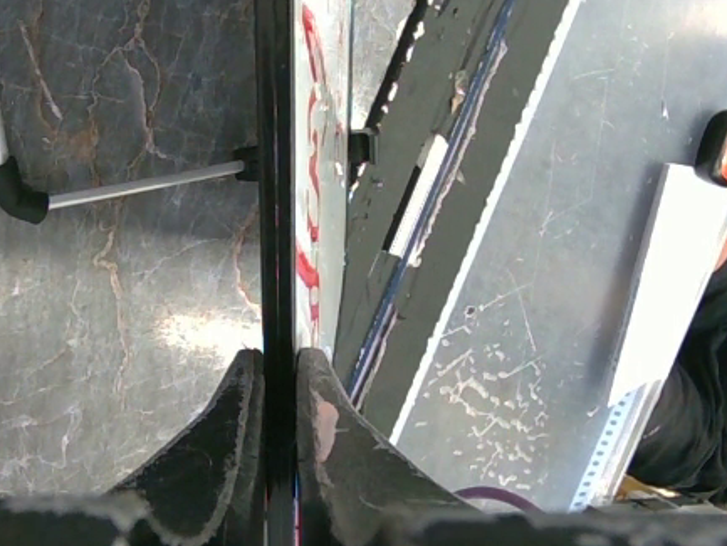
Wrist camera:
Estimate the camera's range to the point at <380, 4>. Use a full sentence.
The point at <380, 4> lies at roughly 340 millimeters from the camera.

Is it the point at <462, 10> or the point at <660, 331> that's farther from the camera? Use a full sentence.
Of the point at <462, 10> and the point at <660, 331>, the camera is farther from the point at <660, 331>.

What distance is the point at <608, 321> from the camera at? Use a full sentence.
From the viewpoint of this photo, the point at <608, 321> is 651 millimeters away.

